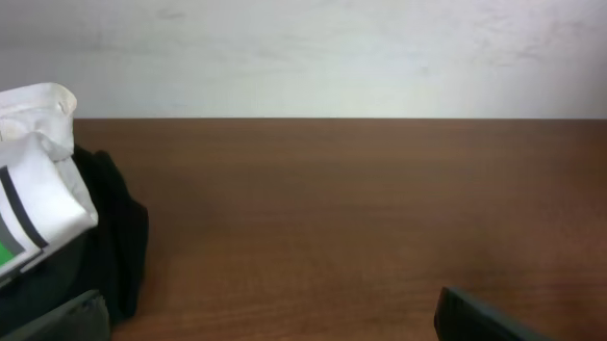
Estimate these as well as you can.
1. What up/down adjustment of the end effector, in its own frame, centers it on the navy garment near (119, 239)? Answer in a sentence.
The up/down offset of the navy garment near (119, 239) from the tool axis, in the gripper frame, is 11.2 cm down.
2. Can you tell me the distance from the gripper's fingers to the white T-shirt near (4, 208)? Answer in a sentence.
The gap from the gripper tips to the white T-shirt near (4, 208) is around 19.6 cm.
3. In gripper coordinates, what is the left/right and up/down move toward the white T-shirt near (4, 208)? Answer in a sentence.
The alignment correction needed for the white T-shirt near (4, 208) in the gripper's own frame is 16.3 cm to the left and 2.8 cm down.
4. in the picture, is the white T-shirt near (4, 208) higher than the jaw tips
Yes.
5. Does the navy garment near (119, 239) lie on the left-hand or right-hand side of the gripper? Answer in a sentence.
The lateral correction needed for the navy garment near (119, 239) is to the left.
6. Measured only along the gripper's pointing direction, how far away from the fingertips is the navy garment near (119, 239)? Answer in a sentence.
Ignoring sideways offset, the navy garment near (119, 239) is ahead of the fingertips along the approach axis by 19.3 cm.
